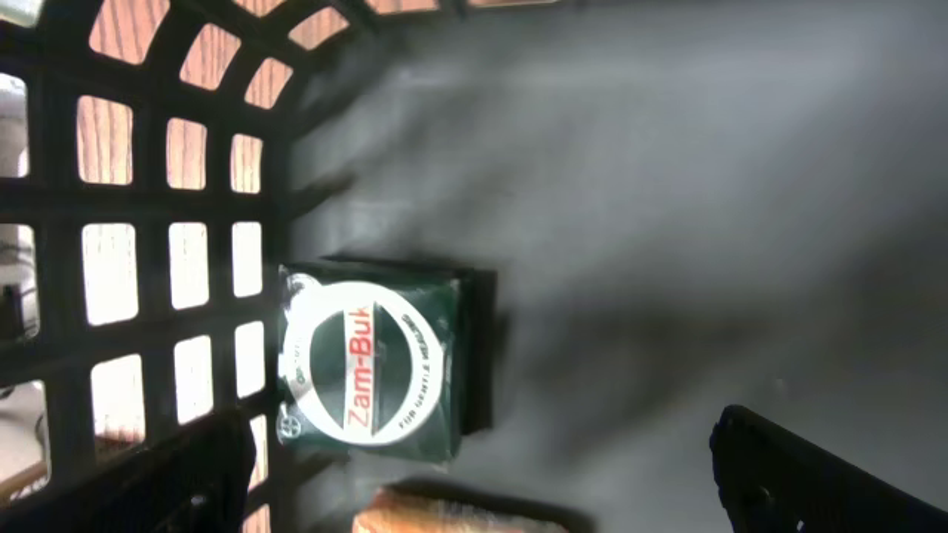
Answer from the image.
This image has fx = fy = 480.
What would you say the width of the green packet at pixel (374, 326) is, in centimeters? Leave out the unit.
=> 6.3
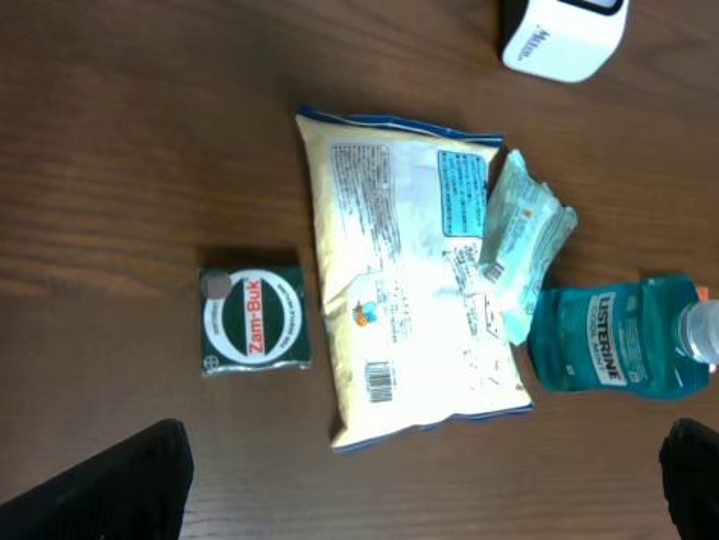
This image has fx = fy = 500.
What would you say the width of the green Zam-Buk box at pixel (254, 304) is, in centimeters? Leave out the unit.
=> 5.8
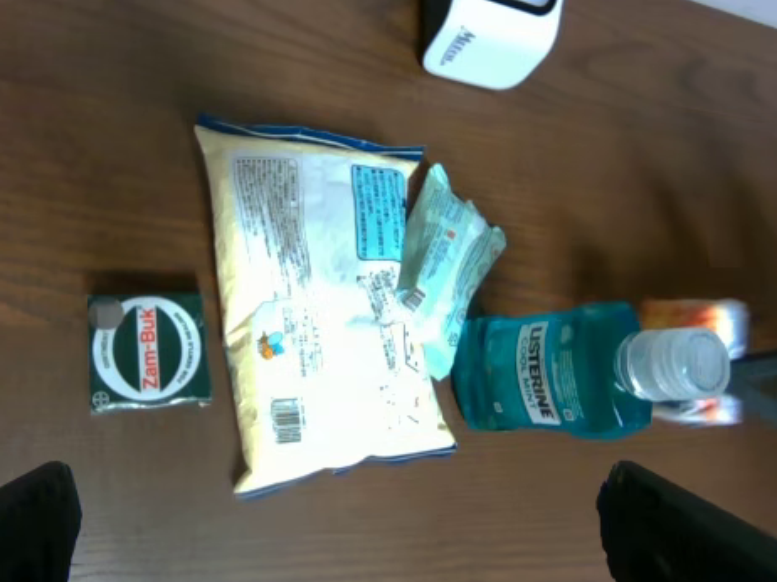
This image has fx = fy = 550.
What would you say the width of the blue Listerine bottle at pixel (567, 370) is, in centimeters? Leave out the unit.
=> 6.8
